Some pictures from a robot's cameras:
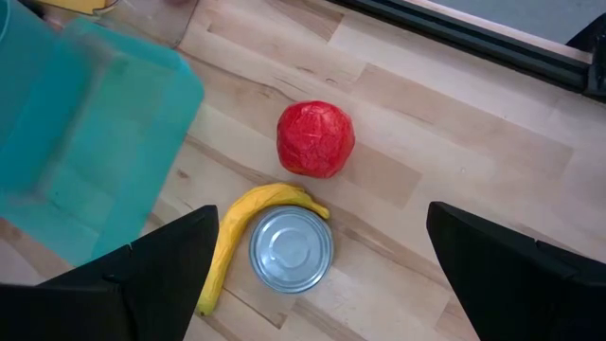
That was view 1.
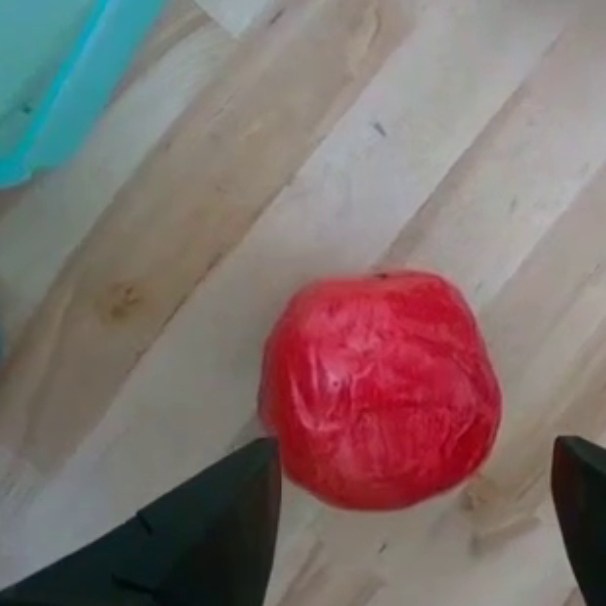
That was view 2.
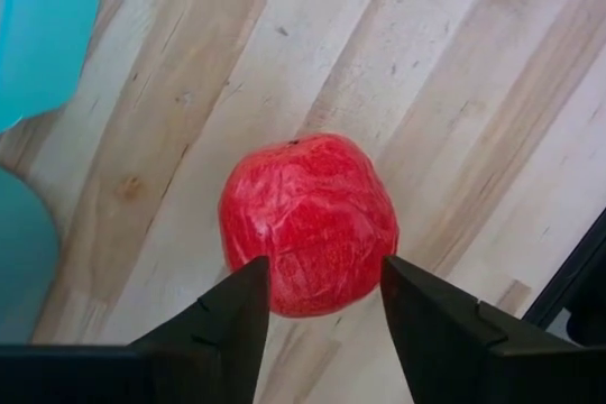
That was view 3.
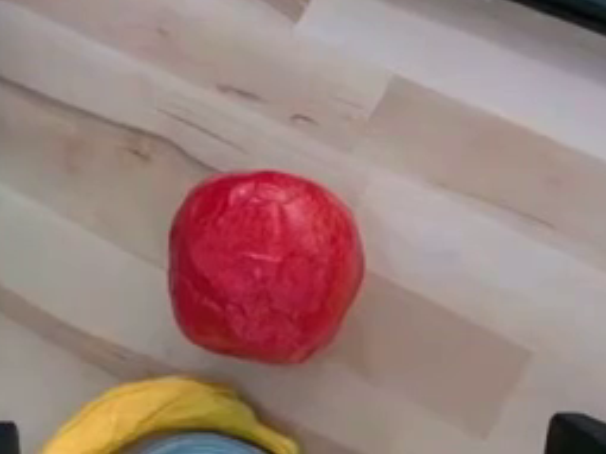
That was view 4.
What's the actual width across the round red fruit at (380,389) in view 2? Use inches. 2.8 inches.
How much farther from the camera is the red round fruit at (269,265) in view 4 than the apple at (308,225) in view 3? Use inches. 5.8 inches.
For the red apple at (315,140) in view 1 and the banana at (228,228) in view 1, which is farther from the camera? The banana.
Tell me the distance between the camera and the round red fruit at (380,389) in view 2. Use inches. 6.9 inches.
